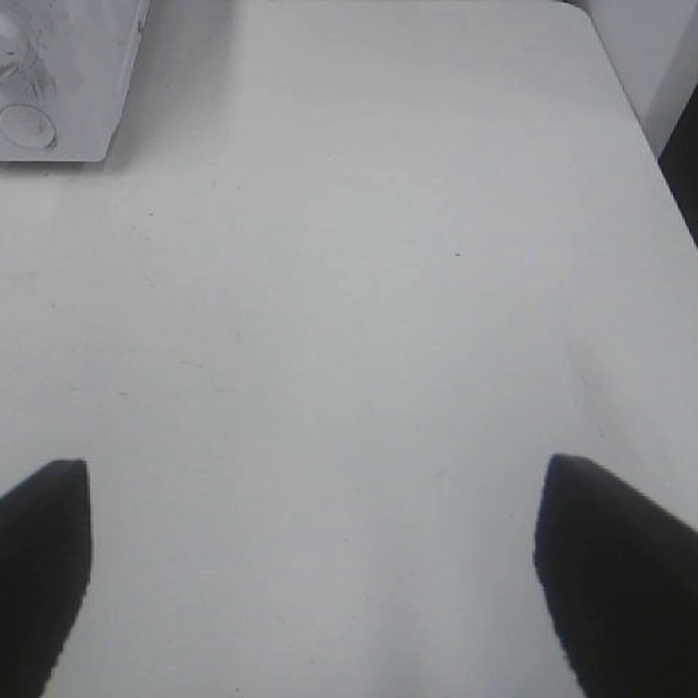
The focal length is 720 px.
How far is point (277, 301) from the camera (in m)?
0.45
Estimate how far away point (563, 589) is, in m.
0.11
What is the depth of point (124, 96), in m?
0.55
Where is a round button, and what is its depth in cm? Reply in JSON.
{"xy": [26, 124], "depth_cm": 47.5}
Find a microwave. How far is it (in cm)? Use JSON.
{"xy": [29, 76], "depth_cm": 44.8}
